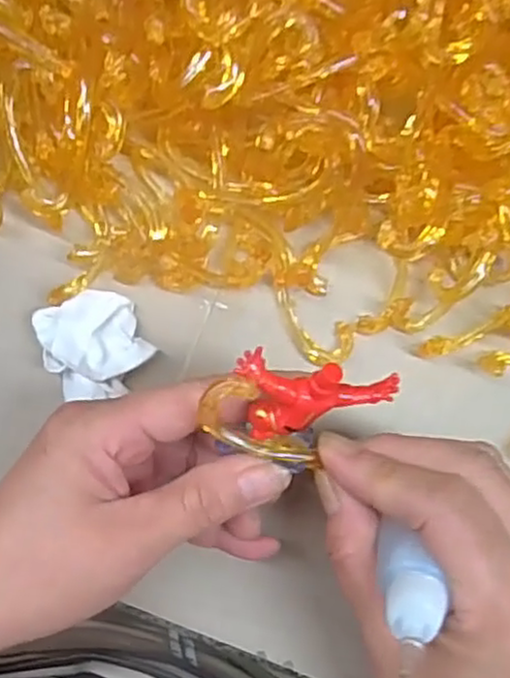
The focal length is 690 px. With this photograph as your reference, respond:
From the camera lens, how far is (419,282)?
0.310 metres

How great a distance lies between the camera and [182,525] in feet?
0.712

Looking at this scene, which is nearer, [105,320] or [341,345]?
[105,320]

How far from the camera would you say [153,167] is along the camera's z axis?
0.282m

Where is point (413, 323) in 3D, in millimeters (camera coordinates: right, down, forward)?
(63, -4, 301)

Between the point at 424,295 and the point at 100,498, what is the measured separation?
167 millimetres

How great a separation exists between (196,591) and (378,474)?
0.352ft

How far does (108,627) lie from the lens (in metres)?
0.352

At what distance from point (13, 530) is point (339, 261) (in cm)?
17.5

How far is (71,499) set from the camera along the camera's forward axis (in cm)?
20.4

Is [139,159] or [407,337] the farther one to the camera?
[407,337]

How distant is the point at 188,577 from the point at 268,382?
0.109 m

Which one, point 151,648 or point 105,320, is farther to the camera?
point 151,648

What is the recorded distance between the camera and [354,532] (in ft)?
0.746

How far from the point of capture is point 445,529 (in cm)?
20.1

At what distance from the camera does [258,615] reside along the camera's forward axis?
279mm

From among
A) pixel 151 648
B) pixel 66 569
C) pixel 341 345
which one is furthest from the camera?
pixel 151 648

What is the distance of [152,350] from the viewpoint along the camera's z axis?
0.272 m

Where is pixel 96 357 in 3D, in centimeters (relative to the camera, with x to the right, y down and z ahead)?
(-6.1, 0.8, 26.4)

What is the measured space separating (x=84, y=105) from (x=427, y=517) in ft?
0.563

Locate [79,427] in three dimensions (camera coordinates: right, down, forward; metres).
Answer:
(-0.056, 0.028, 0.213)

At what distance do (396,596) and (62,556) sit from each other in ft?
0.333

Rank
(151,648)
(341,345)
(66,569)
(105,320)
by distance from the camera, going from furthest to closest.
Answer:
(151,648), (341,345), (105,320), (66,569)
